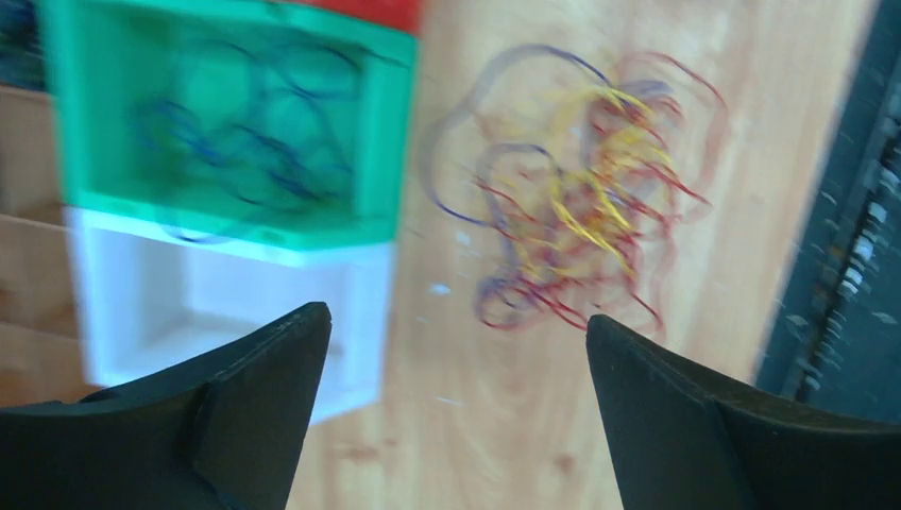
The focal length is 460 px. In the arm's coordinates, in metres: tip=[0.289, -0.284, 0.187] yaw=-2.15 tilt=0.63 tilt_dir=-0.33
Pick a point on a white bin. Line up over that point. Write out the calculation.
White bin: pixel (176, 296)
Where the gripper would land: (505, 223)
Offset right in the picture ≈ -0.247 m
Offset up in the picture ≈ -0.065 m
Picture right, in the arm's axes = (cos(yaw), sin(yaw)) = (cos(-2.15), sin(-2.15)) = (-0.547, -0.837)
Picture up, in the arm's axes = (-sin(yaw), cos(yaw)) = (0.837, -0.547)
Move = offset right × picture right + offset up × picture up = -0.247 × (-0.547, -0.837) + (-0.065) × (0.837, -0.547) = (0.081, 0.242) m
New position = tip + move = (0.289, -0.284) + (0.081, 0.242) = (0.370, -0.042) m
Distance to move = √(0.081² + 0.242²) = 0.255 m
Already lined up (within 0.02 m)? 0.255 ≥ 0.02, so no
